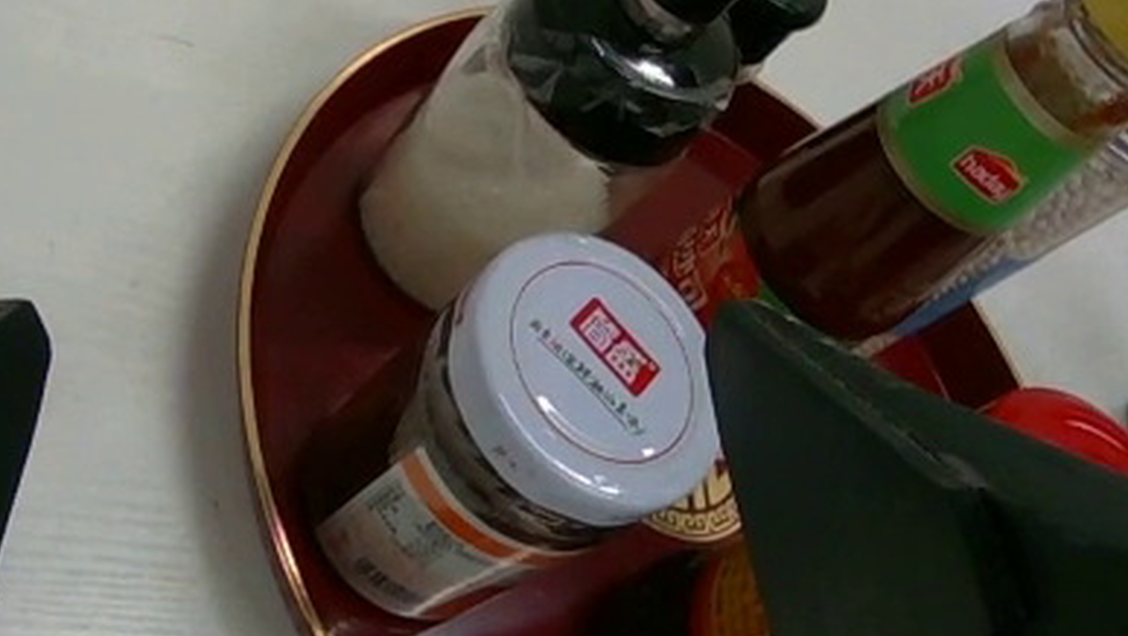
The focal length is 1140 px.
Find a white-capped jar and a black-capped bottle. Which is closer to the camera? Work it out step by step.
White-capped jar: pixel (531, 418), depth ≈ 21.6 cm
Black-capped bottle: pixel (575, 83), depth ≈ 26.7 cm
Depths: 21.6 < 26.7
Closer: white-capped jar
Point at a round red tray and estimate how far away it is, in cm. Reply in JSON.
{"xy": [290, 360], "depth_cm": 31.2}
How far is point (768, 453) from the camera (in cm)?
12.5
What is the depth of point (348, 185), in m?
0.35
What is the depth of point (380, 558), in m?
0.26
